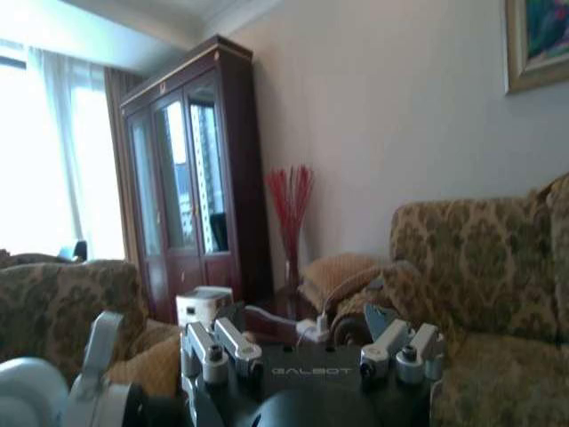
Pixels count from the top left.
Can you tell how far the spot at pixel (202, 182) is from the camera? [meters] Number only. 2.532
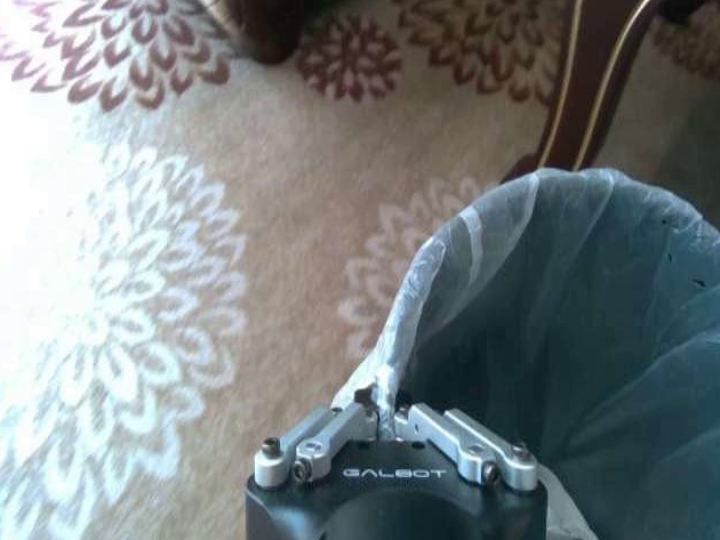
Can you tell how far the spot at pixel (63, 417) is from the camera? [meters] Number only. 0.486
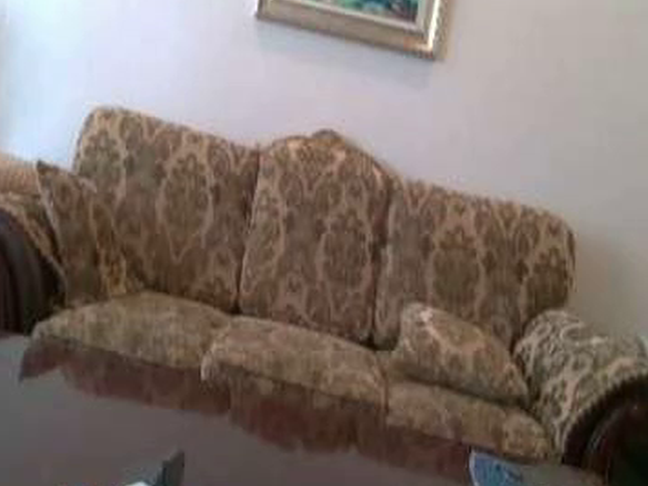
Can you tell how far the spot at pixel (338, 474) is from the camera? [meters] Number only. 1.103
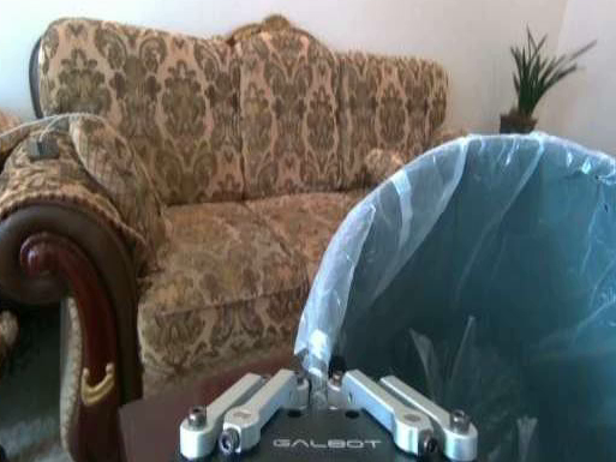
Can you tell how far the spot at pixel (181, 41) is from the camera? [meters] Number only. 1.539
